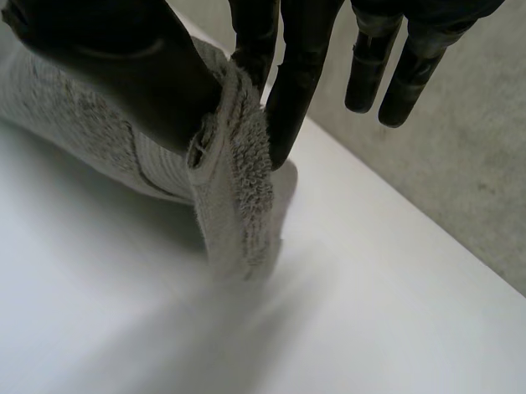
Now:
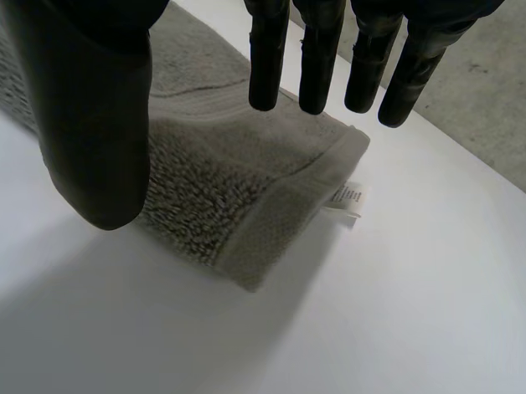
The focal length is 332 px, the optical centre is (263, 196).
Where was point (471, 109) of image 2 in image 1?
[481, 222]
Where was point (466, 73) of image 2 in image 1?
[475, 191]
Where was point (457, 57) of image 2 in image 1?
[467, 176]
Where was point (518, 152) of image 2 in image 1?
out of view
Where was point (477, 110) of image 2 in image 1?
[486, 224]
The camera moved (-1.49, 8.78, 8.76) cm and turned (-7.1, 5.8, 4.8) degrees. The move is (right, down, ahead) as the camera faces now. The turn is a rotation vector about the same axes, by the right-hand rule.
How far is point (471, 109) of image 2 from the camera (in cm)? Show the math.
Same point in image 1: (481, 222)
Lens distortion: small
Without the rotation = (481, 222) rotated by (7.1, -5.8, -4.8) degrees = (436, 165)
Parallax in y = 165 - 109 = 56 px
Pixels from centre = 165 - 196 = -31 px
Depth = (focal length · move down - pixels from centre · move ahead) / parallax = (332 · 8.78 - (-31) · 8.76) / 56 = (2914.96 - (-271.56)) / 56 = 3186.52 / 56 = 56.9 cm
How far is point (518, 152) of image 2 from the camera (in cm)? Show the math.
Same point in image 1: out of view, so can't triangulate
Estimated depth ≈ 55.2 cm
